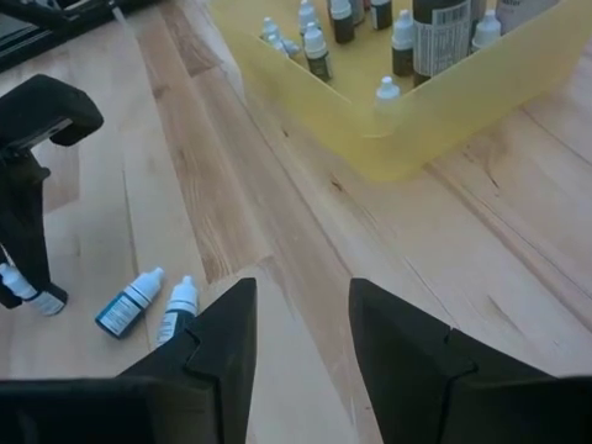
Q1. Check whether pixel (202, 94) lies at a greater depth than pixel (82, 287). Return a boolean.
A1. true

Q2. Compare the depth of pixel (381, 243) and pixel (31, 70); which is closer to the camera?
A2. pixel (381, 243)

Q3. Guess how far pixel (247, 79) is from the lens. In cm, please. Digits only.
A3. 39.0

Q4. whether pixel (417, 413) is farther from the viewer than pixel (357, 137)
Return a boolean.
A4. false

